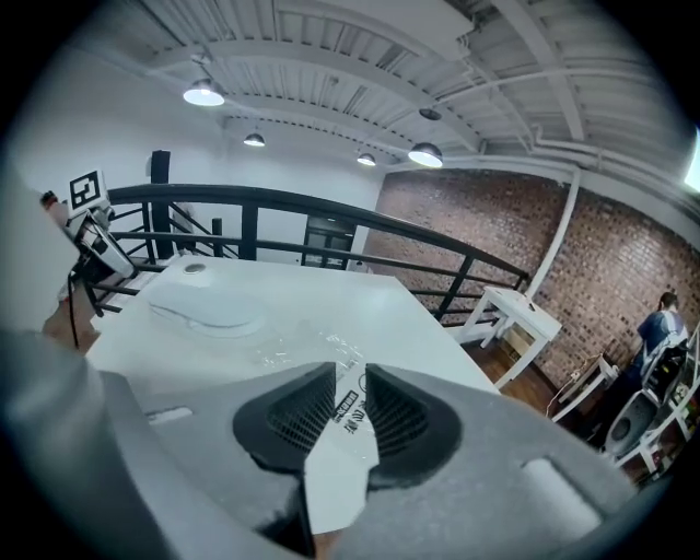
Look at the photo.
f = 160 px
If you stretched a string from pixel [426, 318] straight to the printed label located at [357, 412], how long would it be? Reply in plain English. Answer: A straight line from pixel [426, 318] to the printed label located at [357, 412] would be 0.34 m long.
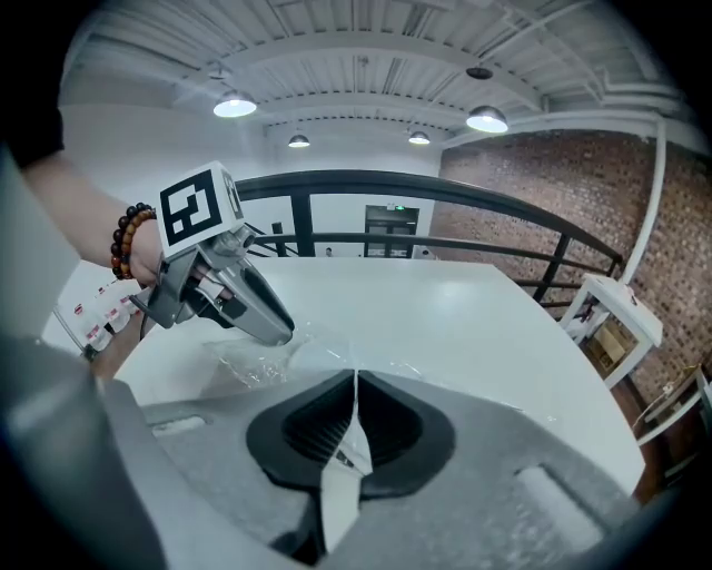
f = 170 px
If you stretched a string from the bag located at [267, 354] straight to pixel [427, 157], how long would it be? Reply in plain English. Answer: A straight line from the bag located at [267, 354] to pixel [427, 157] would be 6.28 m long.
